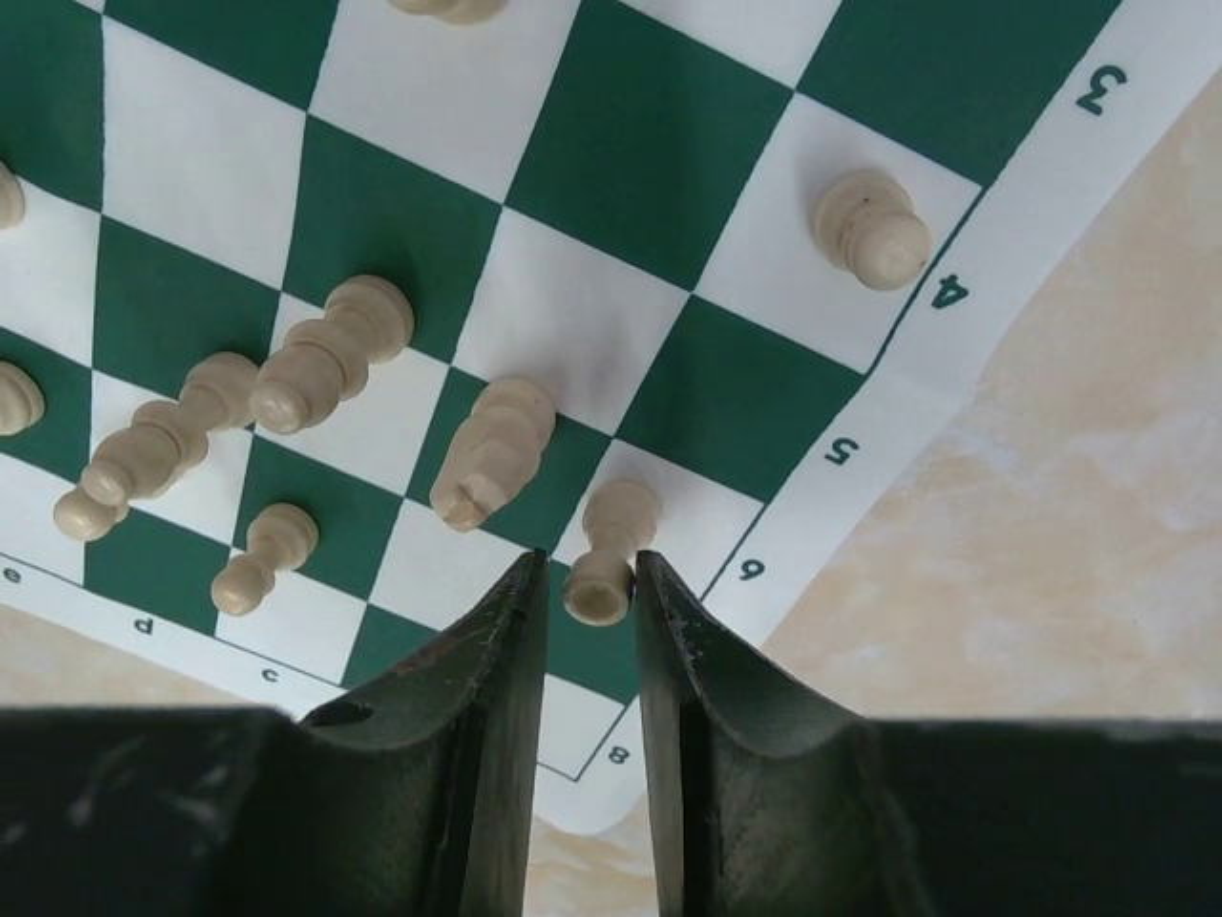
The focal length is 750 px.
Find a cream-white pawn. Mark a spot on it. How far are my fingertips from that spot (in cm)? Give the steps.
Where the fingertips would meet: at (592, 566), depth ≈ 14.9 cm
Cream-white pawn: at (281, 535), depth ≈ 17.4 cm
Forward = object depth - fingertip depth = 17.4 - 14.9 = 2.5 cm
Right of the fingertips ≈ -7.3 cm
Down from the fingertips ≈ -0.3 cm
Total distance = √(forward² + right² + down²) = √(2.5² + (-7.3)² + (-0.3)²) = 7.7 cm
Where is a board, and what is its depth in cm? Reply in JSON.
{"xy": [583, 182], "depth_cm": 13.3}
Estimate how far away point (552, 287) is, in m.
0.143
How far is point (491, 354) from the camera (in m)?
0.153
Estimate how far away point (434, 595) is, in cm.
19.0
